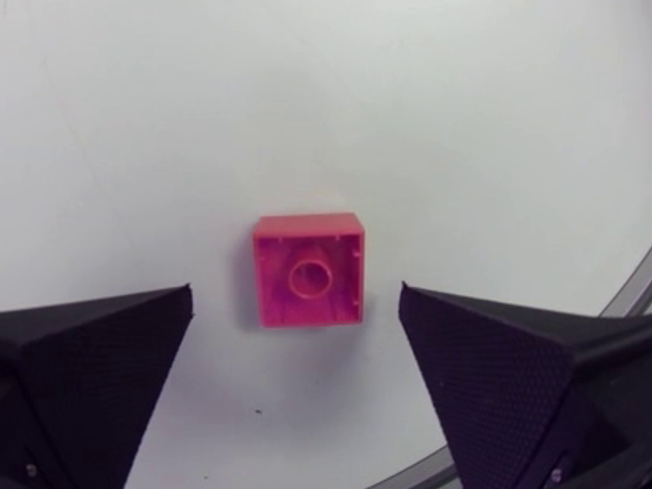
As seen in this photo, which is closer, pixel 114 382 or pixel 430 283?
pixel 114 382

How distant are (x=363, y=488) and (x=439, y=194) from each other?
0.581 ft

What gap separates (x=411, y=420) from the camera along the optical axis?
161 millimetres

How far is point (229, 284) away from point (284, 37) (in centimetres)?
9.0

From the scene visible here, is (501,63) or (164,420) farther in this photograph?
(164,420)

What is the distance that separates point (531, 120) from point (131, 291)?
17.1cm

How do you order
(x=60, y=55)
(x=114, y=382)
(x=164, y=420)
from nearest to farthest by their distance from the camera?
(x=114, y=382) < (x=60, y=55) < (x=164, y=420)

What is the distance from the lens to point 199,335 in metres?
0.136

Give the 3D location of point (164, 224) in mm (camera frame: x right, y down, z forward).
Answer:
(-58, -6, 119)

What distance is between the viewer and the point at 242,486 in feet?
0.574

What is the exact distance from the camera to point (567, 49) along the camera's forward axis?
10.7 cm

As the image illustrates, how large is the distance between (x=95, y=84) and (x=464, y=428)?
156 mm

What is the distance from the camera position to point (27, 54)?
9.0 centimetres

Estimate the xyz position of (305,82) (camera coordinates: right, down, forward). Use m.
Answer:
(-0.006, -0.052, 0.107)

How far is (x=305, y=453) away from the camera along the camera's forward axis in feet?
0.540

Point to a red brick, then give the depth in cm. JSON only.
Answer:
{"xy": [308, 267], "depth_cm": 11.1}

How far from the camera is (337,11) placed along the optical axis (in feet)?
0.325

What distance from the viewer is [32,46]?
0.090 meters
